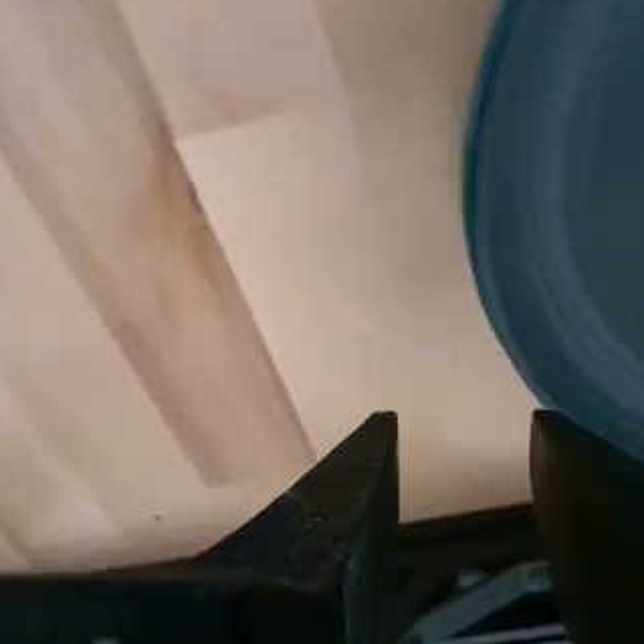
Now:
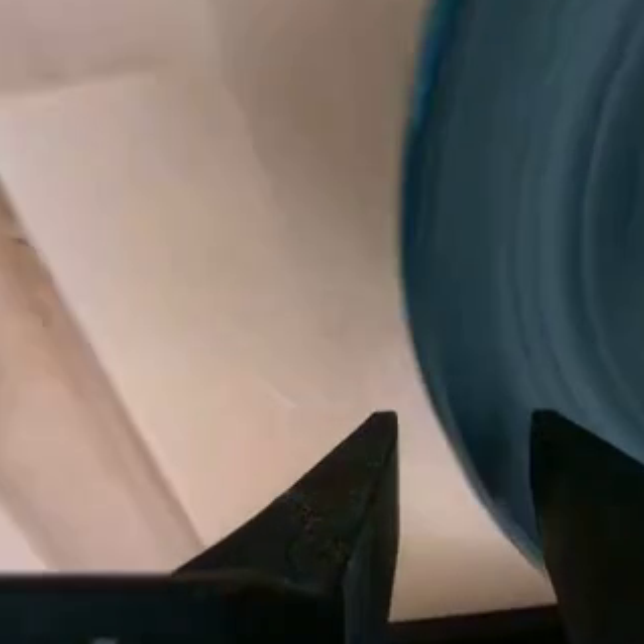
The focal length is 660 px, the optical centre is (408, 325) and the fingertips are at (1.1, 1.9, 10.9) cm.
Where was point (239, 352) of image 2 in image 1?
[346, 296]
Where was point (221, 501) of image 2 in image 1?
[327, 410]
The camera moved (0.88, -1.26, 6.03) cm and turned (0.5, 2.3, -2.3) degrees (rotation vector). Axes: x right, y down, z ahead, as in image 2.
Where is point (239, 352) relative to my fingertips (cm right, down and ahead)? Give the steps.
Match in image 1: (346, 296)
Lens distortion: small
With the camera's turn undone = (346, 296) rotated by (-0.5, -2.3, 2.3) degrees = (320, 299)
Shift in x = 320 - 239 = 81 px
Pixels from centre = 320 - 408 = -88 px
Depth = (focal length · move right - pixels from centre · move ahead) / shift = (660 · 0.88 - (-88) · 6.03) / 81 = (580.8 - (-530.64)) / 81 = 1111.44 / 81 = 13.7 cm
Right of the camera = (x - centre x) · depth / focal length = (239 - 408) · 13.7 / 660 = -3.5 cm
Down from the camera = (y - centre y) · depth / focal length = (352 - 325) · 13.7 / 660 = 0.6 cm
From the fingertips = (right, down, depth) - fingertips = (-3.5, 0.6, 13.7) - (1.1, 1.9, 10.9) = (-4.6, -1.3, 2.8) cm
Between the fingers? no
